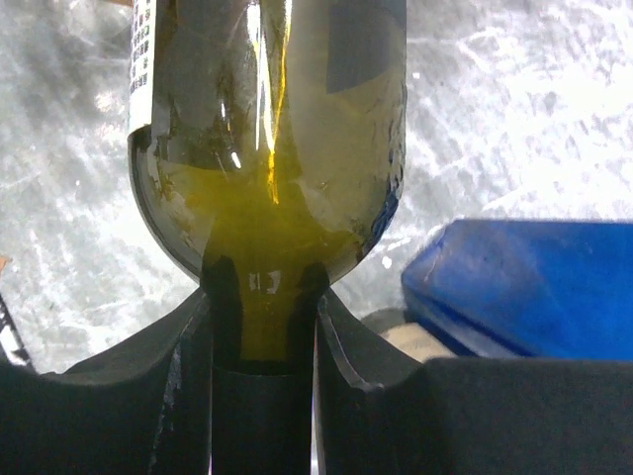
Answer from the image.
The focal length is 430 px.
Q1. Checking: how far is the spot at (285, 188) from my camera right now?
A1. Close to 0.092 m.

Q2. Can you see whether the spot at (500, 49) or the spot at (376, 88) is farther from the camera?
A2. Looks like the spot at (500, 49).

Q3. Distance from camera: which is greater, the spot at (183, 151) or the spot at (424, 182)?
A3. The spot at (424, 182) is deeper.

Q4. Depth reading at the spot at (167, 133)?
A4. 0.091 m, roughly.

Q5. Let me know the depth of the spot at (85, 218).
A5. Close to 0.281 m.

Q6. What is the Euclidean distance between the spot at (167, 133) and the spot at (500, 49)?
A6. Somewhere around 0.280 m.

